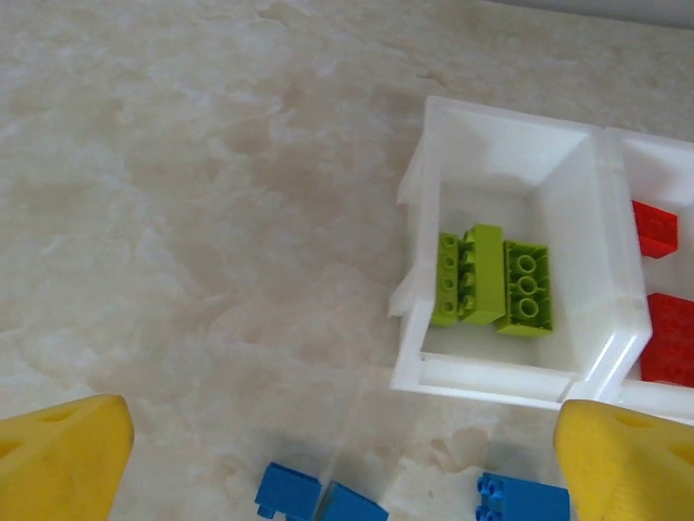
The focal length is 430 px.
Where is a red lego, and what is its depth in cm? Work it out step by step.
Location: (656, 225)
Edge pixels: (654, 207), (662, 255)
Size in the image = √((662 − 654)² + (255 − 207)²) = 49 px
Real size ≈ 3.8 cm
Depth = focal length × real size ÷ size in the image = 430 × 3.8 ÷ 49 = 33.3 cm
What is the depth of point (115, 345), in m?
0.27
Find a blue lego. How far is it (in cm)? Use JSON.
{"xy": [510, 498], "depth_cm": 23.6}
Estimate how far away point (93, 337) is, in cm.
27.3
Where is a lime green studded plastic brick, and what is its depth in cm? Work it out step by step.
Location: (528, 303)
Edge pixels: (522, 336), (533, 244)
Size in the image = √((533 − 522)² + (336 − 244)²) = 93 px
Real size ≈ 6.7 cm
Depth = focal length × real size ÷ size in the image = 430 × 6.7 ÷ 93 = 31.0 cm
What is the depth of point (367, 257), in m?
0.32
